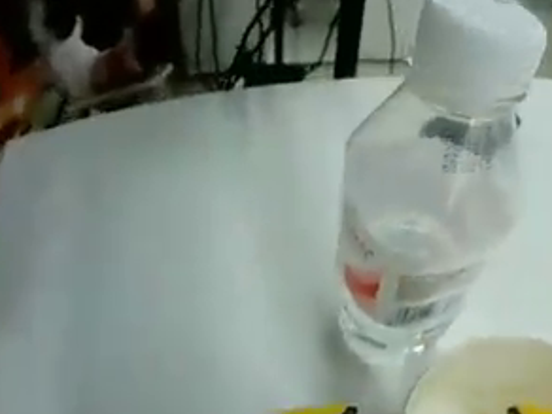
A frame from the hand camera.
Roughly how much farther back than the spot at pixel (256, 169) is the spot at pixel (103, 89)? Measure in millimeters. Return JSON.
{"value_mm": 240}
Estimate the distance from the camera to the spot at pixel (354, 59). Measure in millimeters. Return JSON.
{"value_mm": 555}
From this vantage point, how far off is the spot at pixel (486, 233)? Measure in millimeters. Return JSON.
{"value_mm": 111}
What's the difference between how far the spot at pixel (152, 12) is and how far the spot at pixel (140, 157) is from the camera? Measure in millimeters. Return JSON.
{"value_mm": 881}
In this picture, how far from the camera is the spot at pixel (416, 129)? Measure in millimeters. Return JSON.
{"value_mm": 100}
